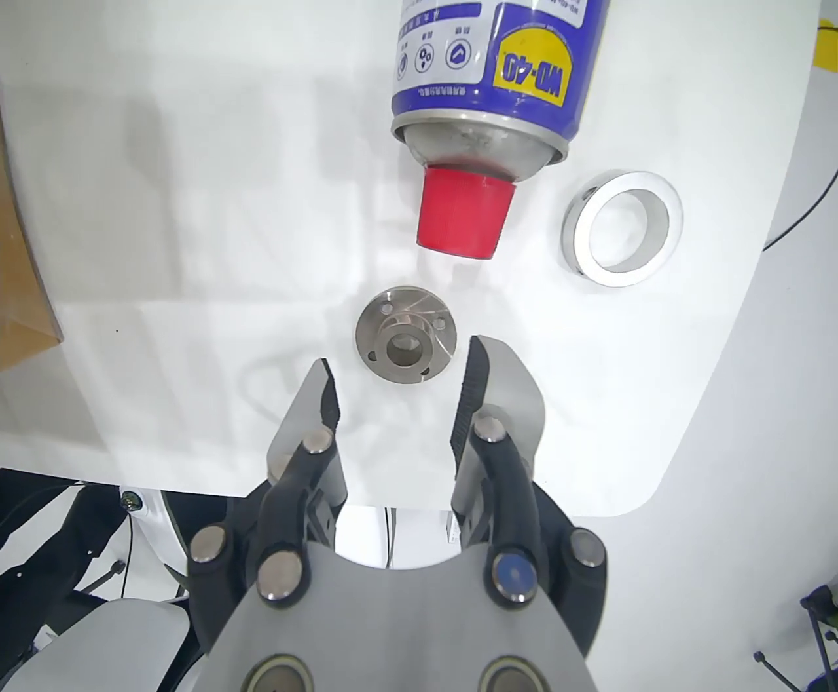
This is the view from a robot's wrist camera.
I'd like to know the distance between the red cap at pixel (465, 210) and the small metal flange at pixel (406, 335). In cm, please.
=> 8.0 cm
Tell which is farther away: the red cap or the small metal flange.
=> The small metal flange
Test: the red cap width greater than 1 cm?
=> Yes
